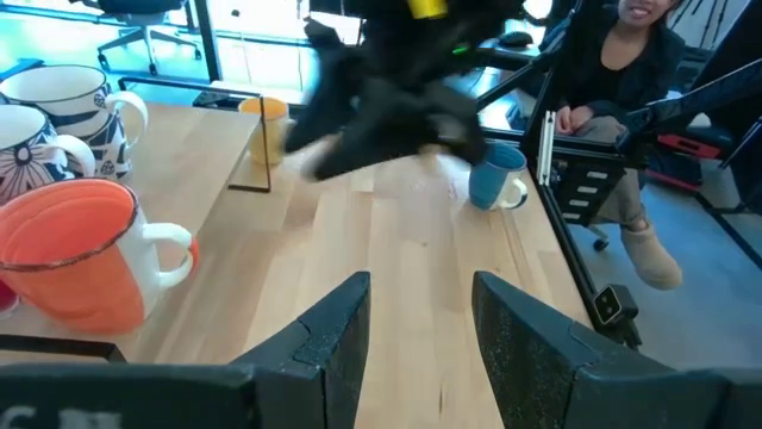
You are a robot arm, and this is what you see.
For someone facing the lens head-on, which arm, left or right, could reach the white handle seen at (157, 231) without crossing their body?
Right.
Quick one, camera's view: which side of the orange-red mug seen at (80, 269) is closer to the gripper, left or right?
Right.
To place a caption next to the orange-red mug inside the gap between the orange-red mug and the gripper, should it sit to the right or left of the orange-red mug?
Right.
